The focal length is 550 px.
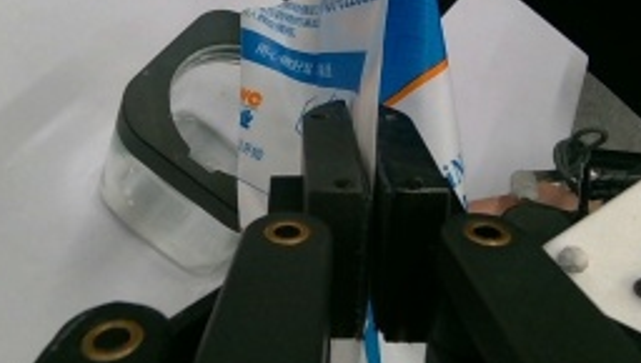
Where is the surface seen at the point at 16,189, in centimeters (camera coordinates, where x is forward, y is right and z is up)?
(22.8, -13.0, -0.3)

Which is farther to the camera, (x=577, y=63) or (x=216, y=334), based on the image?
(x=577, y=63)

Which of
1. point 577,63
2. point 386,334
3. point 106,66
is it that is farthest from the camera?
point 577,63

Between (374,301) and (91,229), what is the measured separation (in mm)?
182

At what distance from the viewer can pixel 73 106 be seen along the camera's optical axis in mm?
252

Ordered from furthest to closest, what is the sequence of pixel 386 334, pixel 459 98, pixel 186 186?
1. pixel 459 98
2. pixel 186 186
3. pixel 386 334

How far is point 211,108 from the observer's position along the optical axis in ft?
0.937

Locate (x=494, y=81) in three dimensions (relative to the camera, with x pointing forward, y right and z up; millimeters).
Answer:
(399, 127, 74)

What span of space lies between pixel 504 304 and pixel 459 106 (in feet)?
1.057

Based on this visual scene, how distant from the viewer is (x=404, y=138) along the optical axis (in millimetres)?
97

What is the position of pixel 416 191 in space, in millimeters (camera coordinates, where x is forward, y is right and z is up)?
(81, 14, -1)

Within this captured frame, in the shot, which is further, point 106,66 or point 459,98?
point 459,98

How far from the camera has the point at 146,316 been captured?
6.2cm

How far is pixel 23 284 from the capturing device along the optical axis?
216 mm

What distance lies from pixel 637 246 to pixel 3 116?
9.61 inches

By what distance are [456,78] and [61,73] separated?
10.05 inches

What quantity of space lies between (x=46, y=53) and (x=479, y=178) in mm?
261

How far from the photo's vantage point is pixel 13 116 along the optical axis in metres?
0.238

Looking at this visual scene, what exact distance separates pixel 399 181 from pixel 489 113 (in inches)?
12.57

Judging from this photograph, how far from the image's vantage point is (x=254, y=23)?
0.496 feet

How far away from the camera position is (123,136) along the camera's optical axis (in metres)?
0.181

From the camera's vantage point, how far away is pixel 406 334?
0.292 feet

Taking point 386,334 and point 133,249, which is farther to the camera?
point 133,249
